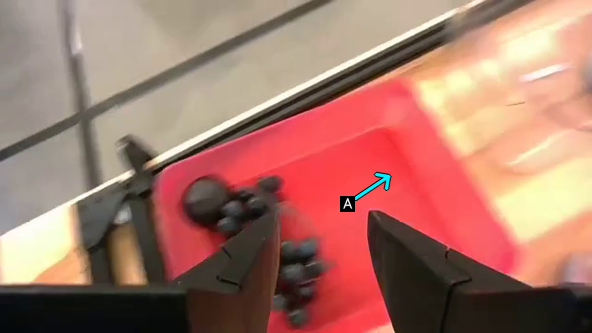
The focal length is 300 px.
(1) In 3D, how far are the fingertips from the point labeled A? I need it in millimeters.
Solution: 221mm
